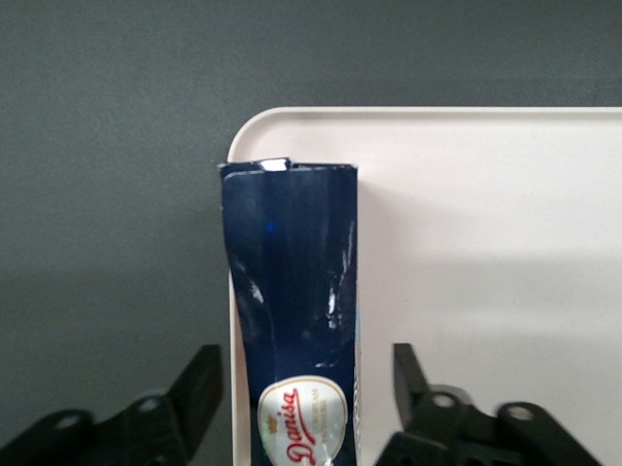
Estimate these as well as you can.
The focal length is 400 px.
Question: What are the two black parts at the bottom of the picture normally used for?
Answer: They are gripper fingers, used for grasping and holding objects.

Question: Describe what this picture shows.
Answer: A dark blue package with an oval label lies over the edge of an off-white tray on a dark grey surface, with two black gripper fingers at the bottom of the view.

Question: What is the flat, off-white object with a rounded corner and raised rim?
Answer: It is a tray.

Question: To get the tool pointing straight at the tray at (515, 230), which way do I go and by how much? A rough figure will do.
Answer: right: 4 inches, up: 2 inches

